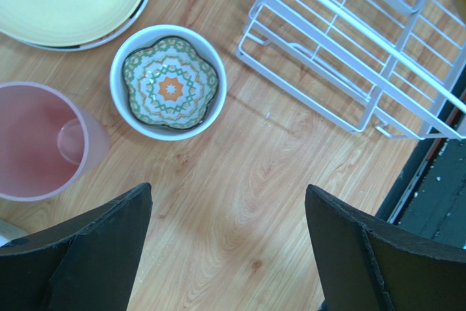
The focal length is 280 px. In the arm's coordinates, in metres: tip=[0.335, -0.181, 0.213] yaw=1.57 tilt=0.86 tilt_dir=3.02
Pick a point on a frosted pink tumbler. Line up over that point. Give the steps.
Frosted pink tumbler: at (22, 138)
Where the gripper would land: (205, 168)
Gap right in the image ≈ -0.175 m
Gap up in the image ≈ 0.031 m
Image right, in the arm's axes = (cos(yaw), sin(yaw)) = (cos(1.57), sin(1.57)) = (0.001, 1.000)
Image up, in the arm's axes = (-sin(yaw), cos(yaw)) = (-1.000, 0.001)
Move = gap right * image right + gap up * image up = -0.175 * (0.001, 1.000) + 0.031 * (-1.000, 0.001) = (-0.031, -0.175) m
Goal = tip + move = (0.335, -0.181) + (-0.031, -0.175) = (0.304, -0.356) m
Length of the move = sqrt((-0.031)^2 + (-0.175)^2) = 0.178 m
Lined up to begin with (within 0.02 m)? 0.178 >= 0.02, so no
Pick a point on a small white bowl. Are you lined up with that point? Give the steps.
Small white bowl: at (170, 83)
Where the gripper would land: (205, 168)
Gap right in the image ≈ -0.044 m
Gap up in the image ≈ 0.099 m
Image right, in the arm's axes = (cos(yaw), sin(yaw)) = (cos(1.57), sin(1.57)) = (0.001, 1.000)
Image up, in the arm's axes = (-sin(yaw), cos(yaw)) = (-1.000, 0.001)
Move = gap right * image right + gap up * image up = -0.044 * (0.001, 1.000) + 0.099 * (-1.000, 0.001) = (-0.099, -0.044) m
Goal = tip + move = (0.335, -0.181) + (-0.099, -0.044) = (0.236, -0.225) m
Length of the move = sqrt((-0.099)^2 + (-0.044)^2) = 0.108 m
Lined up (within 0.02 m)? 0.108 >= 0.02, so no
